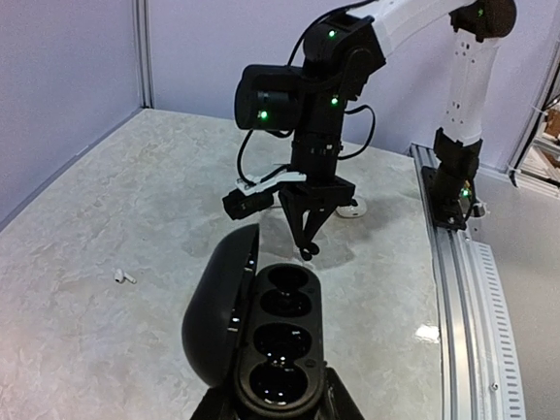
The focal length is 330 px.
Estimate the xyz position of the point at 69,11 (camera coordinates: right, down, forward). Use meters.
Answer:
(-0.420, -0.401, 0.486)

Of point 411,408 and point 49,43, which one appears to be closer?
point 411,408

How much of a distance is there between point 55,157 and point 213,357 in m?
0.70

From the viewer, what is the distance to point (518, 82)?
60.2cm

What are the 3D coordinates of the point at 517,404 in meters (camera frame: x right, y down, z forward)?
(0.303, 0.246, 0.293)

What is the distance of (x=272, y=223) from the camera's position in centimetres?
51.4

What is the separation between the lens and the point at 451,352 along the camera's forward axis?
35.8cm

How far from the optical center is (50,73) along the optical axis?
0.50 meters

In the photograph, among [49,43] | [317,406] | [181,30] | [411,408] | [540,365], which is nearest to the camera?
[317,406]

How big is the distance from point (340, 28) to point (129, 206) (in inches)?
16.45

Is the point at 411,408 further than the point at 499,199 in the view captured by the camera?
No

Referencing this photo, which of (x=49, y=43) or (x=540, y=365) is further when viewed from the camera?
(x=49, y=43)

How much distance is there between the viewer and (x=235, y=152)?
2.189 ft

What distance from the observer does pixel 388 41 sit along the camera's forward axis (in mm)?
312

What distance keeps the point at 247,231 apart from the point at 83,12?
71.8 cm

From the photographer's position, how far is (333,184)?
37.8 cm

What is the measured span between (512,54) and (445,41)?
0.17 metres

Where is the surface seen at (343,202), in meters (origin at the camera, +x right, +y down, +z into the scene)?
(0.075, -0.009, 0.386)

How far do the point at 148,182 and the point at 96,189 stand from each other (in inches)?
3.97

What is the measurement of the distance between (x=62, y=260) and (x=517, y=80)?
3.204 ft

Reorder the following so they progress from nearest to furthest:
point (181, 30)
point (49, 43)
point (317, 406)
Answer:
point (317, 406) → point (49, 43) → point (181, 30)

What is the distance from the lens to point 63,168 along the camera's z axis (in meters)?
0.59

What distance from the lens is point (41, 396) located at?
0.26 m
